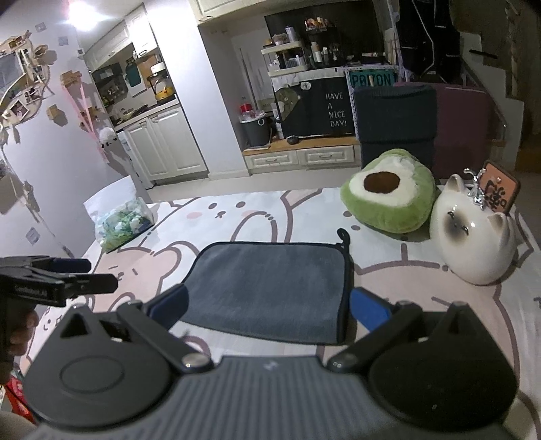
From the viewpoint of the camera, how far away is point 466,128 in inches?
48.13

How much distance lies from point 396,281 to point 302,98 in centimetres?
186.3

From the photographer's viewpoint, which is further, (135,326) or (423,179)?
(423,179)

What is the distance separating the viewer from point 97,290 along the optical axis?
0.599ft

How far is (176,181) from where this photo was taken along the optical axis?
2735 millimetres

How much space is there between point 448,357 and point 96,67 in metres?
3.291

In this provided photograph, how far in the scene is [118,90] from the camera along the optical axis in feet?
8.119

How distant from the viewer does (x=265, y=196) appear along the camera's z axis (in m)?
0.615

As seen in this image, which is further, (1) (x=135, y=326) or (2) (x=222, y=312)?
(2) (x=222, y=312)

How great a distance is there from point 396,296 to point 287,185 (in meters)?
1.796

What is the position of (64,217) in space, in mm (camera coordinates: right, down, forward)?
(-893, -54, 820)

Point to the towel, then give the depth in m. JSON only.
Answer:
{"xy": [271, 288], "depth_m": 0.391}

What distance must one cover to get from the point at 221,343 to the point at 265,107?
2.377 meters

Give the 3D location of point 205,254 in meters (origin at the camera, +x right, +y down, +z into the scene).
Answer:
(-0.133, 0.049, 0.500)

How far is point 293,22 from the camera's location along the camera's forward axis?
1.596m

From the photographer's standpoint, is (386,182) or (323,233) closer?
(386,182)

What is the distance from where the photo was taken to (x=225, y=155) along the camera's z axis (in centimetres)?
229.3

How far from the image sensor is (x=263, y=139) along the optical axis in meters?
2.170
